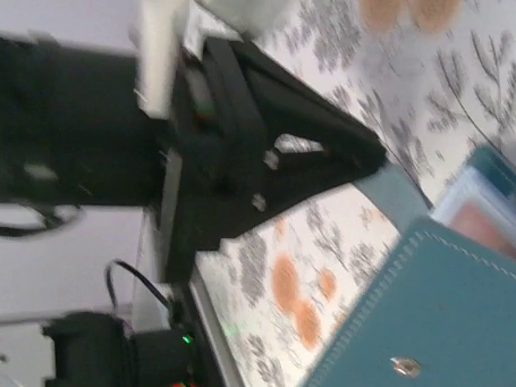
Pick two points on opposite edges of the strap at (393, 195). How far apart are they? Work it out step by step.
Actual size ≈ 2.1 cm
Edge pixels: (380, 209), (411, 178)
Apparent size = √((411 − 380)² + (209 − 178)²) = 44 px
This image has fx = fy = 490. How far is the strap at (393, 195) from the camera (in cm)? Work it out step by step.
Depth = focal length × actual size / apparent size = 490 × 2.1 / 44 = 23.4 cm
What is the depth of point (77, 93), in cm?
15.1
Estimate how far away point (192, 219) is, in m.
0.155
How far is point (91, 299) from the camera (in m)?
0.794
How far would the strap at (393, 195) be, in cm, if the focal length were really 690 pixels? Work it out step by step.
Depth = focal length × actual size / apparent size = 690 × 2.1 / 44 = 32.9 cm
